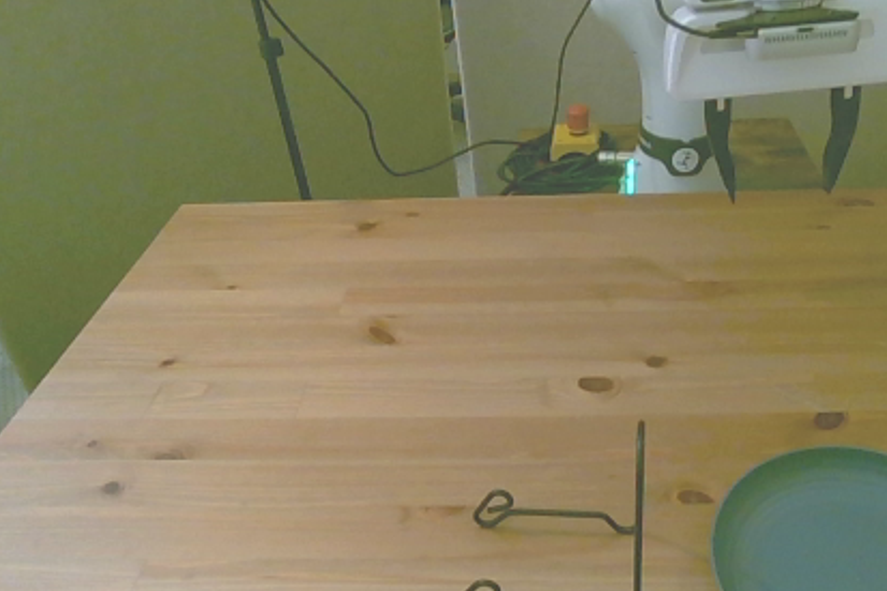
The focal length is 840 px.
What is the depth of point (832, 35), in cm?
68.1
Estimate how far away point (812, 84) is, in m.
0.697
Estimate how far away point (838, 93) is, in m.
0.707
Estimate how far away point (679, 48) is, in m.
0.677
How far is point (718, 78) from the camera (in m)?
0.694
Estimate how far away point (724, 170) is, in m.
0.738
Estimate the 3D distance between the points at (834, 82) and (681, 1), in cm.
14.9
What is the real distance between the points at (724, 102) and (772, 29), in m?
0.070
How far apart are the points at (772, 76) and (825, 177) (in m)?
0.113
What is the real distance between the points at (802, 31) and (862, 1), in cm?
5.0
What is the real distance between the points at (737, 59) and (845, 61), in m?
0.089
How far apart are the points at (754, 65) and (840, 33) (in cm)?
7.2
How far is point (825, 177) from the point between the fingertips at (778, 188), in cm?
4.2
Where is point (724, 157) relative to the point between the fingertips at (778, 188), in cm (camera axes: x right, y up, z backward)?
-5.4, 2.4, 2.5
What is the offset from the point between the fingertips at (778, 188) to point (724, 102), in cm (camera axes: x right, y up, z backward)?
-5.8, 6.9, 4.8
